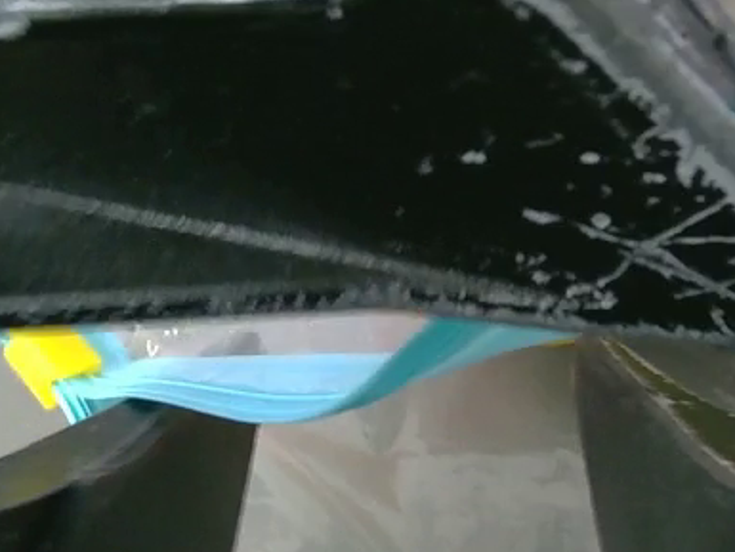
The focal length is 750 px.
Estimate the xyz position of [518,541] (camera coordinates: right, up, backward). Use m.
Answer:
(0.038, -0.067, -0.189)

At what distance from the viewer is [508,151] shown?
0.141 ft

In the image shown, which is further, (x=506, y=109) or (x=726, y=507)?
(x=726, y=507)

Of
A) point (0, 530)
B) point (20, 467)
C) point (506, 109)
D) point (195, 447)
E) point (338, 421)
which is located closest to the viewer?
point (506, 109)

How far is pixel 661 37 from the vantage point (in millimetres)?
38

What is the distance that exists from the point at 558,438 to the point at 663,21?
172 mm

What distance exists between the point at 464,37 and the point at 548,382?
0.583ft

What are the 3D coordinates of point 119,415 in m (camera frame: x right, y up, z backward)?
(-0.033, -0.018, -0.103)

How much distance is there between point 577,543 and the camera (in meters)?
0.184

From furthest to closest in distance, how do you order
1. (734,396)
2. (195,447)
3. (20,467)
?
(734,396) > (195,447) > (20,467)

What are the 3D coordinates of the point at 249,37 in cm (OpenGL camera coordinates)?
(-0.7, 1.3, -4.2)

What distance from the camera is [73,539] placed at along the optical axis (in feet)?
0.237

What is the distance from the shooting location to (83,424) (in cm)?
10.0

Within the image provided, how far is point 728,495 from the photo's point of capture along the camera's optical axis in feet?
0.239

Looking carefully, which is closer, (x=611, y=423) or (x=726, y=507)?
(x=726, y=507)

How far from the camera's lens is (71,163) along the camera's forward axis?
5.4cm

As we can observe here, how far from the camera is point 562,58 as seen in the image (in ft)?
0.126

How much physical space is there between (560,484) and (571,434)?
0.013 metres

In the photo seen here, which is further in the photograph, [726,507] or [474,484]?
[474,484]

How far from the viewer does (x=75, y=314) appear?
0.180ft

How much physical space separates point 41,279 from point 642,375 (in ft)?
0.295

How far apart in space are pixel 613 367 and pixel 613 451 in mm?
13
